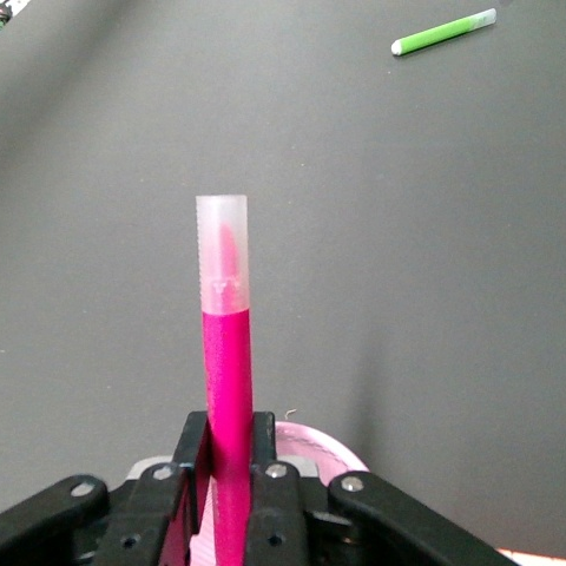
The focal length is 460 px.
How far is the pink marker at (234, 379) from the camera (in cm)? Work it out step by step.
Physical size ≈ 1.5 cm
Opposite edges: (205, 381), (251, 379)
Size in the image = sqrt((251 - 205)^2 + (381 - 379)^2) = 46 px
Depth = focal length * physical size / size in the image = 460 * 1.5 / 46 = 15.0 cm
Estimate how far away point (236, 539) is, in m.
0.14
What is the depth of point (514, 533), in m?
0.23
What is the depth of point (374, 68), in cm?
51.0
